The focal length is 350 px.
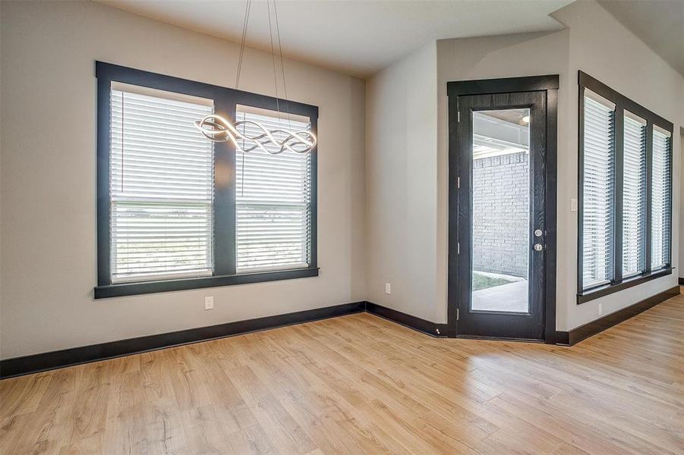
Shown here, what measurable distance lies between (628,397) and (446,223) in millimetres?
1912

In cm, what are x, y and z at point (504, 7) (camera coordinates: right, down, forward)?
(136, -185, 289)

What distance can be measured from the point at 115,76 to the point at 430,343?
375cm

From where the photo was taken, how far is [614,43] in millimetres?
3785

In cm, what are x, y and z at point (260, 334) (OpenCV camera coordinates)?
(-86, 112, 362)

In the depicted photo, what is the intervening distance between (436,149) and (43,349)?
12.6 ft

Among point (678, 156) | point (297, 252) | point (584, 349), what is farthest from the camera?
point (678, 156)

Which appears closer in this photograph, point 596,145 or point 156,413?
point 156,413

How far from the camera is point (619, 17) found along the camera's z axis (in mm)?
3689

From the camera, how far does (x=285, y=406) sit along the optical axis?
224cm

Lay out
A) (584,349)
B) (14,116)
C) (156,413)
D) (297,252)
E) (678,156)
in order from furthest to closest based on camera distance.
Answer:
(678,156)
(297,252)
(584,349)
(14,116)
(156,413)

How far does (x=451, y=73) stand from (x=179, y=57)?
267 cm

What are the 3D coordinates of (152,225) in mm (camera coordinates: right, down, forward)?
(-1747, -18, 3197)

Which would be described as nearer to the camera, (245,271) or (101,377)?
(101,377)

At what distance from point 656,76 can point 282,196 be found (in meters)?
5.15

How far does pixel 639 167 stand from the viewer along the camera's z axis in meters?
4.48

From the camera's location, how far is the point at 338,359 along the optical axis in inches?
118

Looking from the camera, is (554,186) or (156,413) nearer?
(156,413)

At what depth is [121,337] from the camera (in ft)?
9.93

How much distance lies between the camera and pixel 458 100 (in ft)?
11.5

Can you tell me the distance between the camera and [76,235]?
9.36 ft

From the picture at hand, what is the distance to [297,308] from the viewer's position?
159 inches

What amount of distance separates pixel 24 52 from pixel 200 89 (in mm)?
1283
